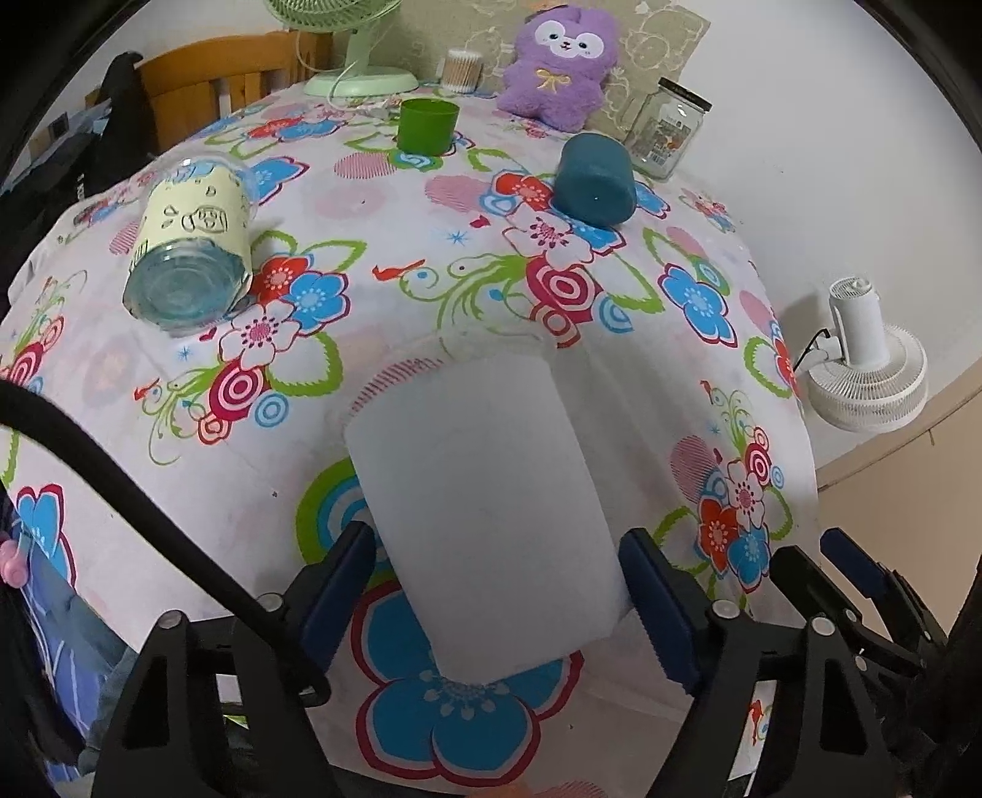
Can the hand, opened 2.7 cm, get around the frosted white cup at (485, 503)? Answer yes or no.
Answer:
No.
Ranking the frosted white cup at (485, 503) and the teal cup at (595, 178) by distance from the camera, which comes out farther?
Answer:
The teal cup.
Estimate depth: the green cup at (428, 126).
Answer:
Approx. 23.8 cm.
